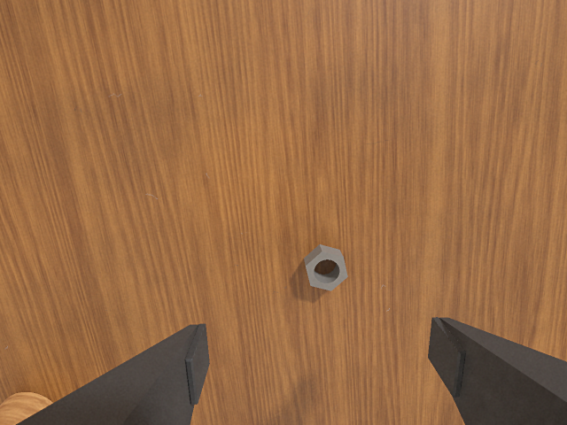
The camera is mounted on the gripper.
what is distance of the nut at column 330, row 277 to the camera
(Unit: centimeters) Approx. 14.2 centimeters
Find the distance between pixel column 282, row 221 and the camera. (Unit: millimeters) Approx. 140 millimeters
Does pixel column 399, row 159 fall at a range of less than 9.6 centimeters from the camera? No
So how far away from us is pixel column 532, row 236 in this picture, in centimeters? Approx. 14.4 centimeters
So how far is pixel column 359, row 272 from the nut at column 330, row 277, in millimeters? Approx. 14 millimeters
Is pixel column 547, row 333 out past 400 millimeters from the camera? No
